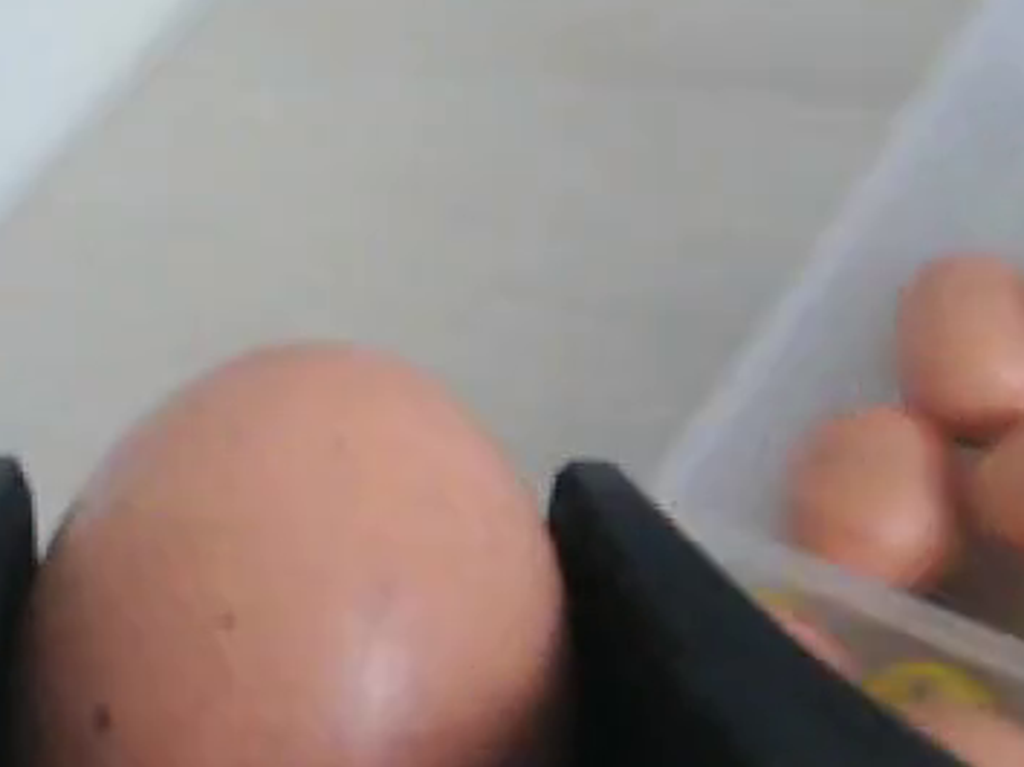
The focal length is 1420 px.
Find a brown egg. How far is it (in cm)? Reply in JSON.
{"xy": [290, 704], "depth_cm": 8.5}
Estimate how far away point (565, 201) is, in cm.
60.3
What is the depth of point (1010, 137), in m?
0.457
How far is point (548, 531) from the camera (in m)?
0.113
